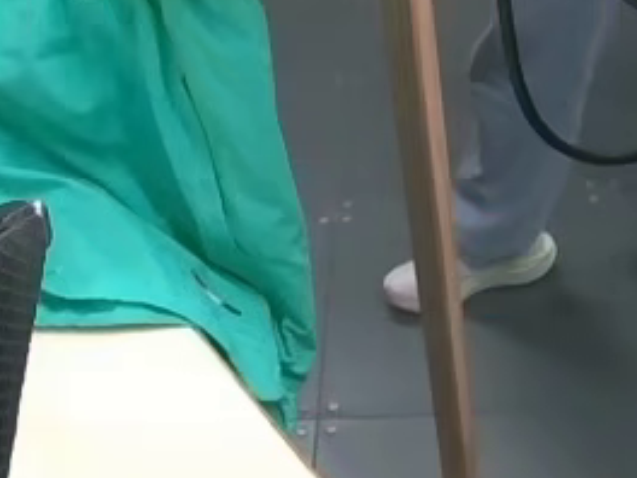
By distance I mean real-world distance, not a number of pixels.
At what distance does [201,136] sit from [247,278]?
79mm

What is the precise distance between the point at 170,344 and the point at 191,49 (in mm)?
139

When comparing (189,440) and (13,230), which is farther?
(189,440)

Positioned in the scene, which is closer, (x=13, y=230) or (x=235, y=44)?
(x=13, y=230)

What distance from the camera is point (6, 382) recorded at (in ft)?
0.30

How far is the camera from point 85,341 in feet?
1.49

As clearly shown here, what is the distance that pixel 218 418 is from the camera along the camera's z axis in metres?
0.41

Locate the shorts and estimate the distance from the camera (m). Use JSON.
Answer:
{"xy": [95, 107], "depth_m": 0.481}

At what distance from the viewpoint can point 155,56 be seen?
18.11 inches

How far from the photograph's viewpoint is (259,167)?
0.48 meters

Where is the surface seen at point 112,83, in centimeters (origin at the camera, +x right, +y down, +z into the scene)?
(-10.5, -7.9, 47.9)

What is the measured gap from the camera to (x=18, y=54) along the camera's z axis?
46.8 cm

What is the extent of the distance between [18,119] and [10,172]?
0.03m

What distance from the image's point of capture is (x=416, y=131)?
784 mm

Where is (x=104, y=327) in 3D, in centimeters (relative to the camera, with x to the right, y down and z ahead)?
(-10.1, 4.1, 45.6)

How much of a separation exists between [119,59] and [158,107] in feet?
0.11

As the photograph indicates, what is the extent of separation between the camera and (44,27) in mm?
468

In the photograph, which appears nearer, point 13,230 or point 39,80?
point 13,230
